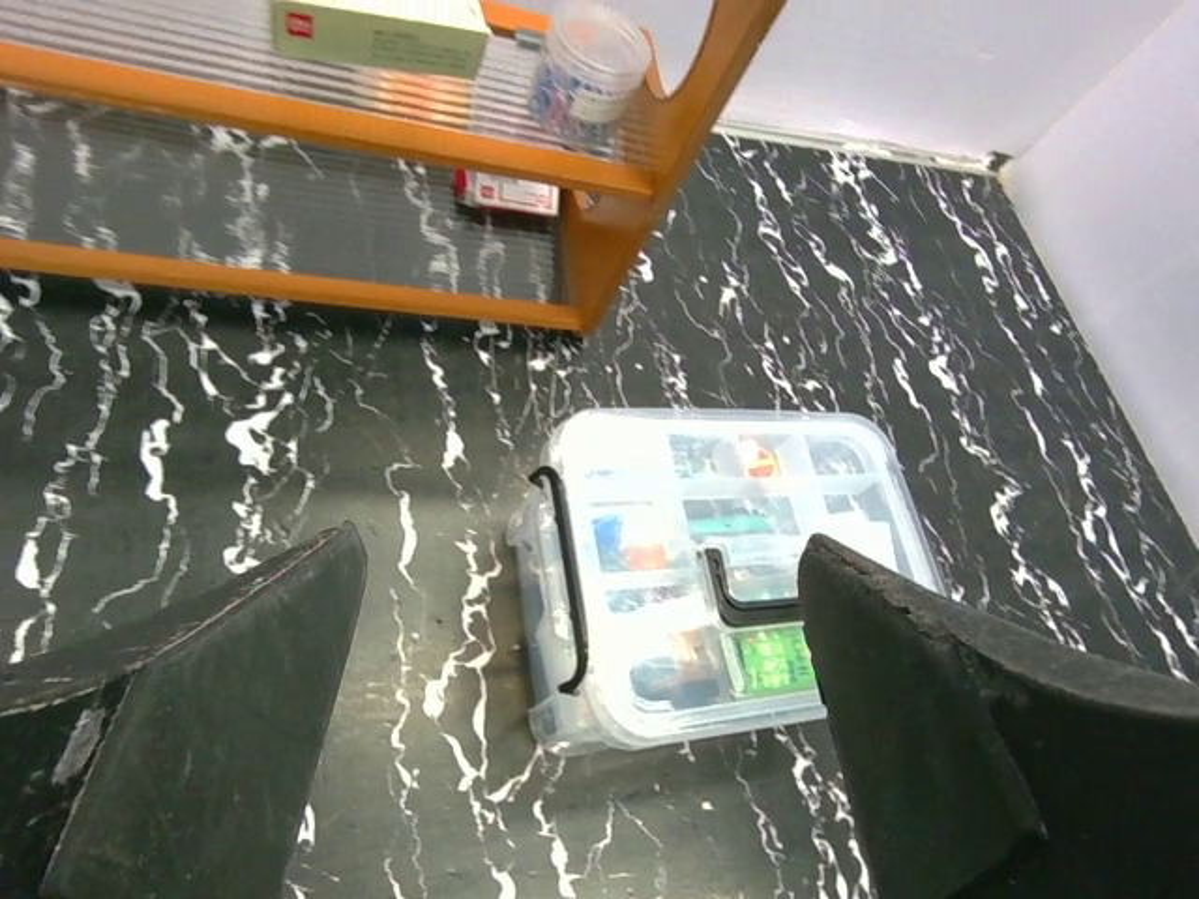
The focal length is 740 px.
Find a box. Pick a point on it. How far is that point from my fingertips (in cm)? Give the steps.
Where the fingertips would meet: pixel (576, 548), depth: about 14.9 cm
Box: pixel (664, 525), depth: about 37.2 cm
Ahead = object depth - fingertip depth = 37.2 - 14.9 = 22.3 cm
Right of the fingertips: about 4.1 cm
Down from the fingertips: about 1.7 cm
Distance = sqrt(ahead^2 + right^2 + down^2) = sqrt(22.3^2 + 4.1^2 + 1.7^2) = 22.7 cm
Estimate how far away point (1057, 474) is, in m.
0.69
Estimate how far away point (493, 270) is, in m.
0.57
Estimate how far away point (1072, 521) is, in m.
0.67
